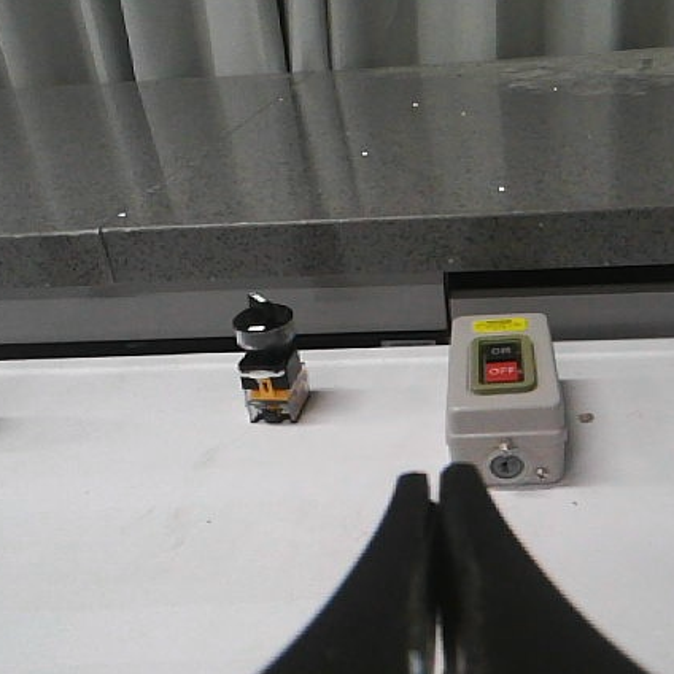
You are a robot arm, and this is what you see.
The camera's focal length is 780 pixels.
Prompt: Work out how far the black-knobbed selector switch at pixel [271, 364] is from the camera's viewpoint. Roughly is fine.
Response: 18 inches

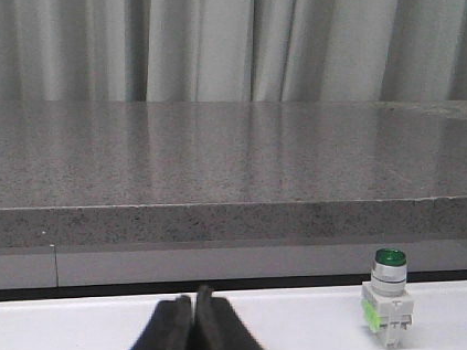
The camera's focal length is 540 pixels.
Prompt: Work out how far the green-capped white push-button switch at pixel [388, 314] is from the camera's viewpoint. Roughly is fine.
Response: 18 inches

